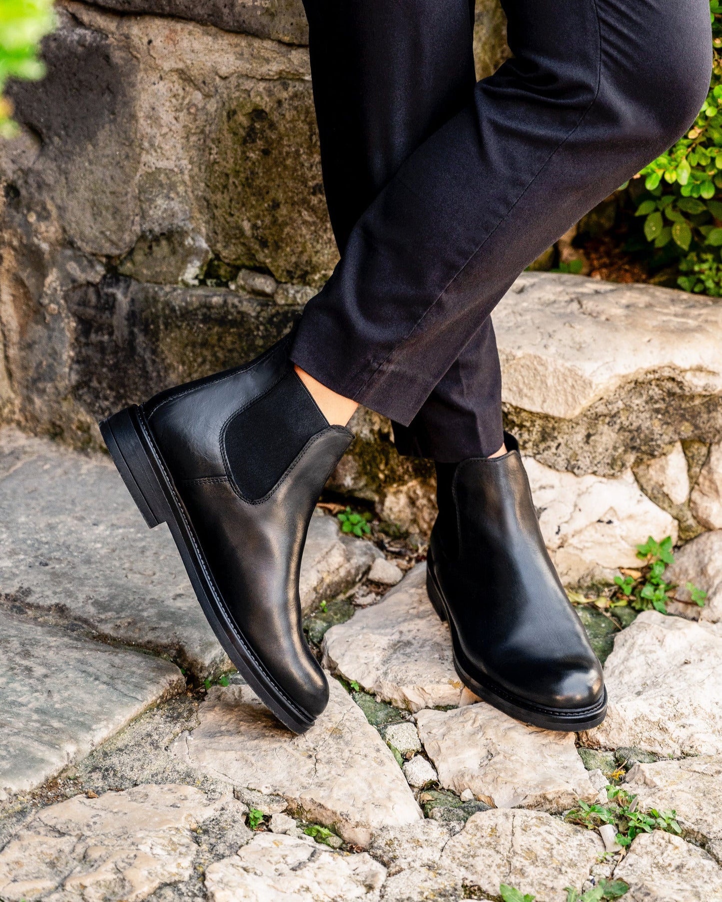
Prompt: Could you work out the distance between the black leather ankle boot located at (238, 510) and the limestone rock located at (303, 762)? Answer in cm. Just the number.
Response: 19.6

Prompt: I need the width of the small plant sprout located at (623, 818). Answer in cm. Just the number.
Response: 8.0

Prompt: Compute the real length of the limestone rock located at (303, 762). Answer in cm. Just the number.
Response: 17.9

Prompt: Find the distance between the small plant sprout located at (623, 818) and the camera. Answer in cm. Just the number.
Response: 92.4

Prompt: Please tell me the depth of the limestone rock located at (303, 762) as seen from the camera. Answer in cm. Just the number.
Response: 95.6

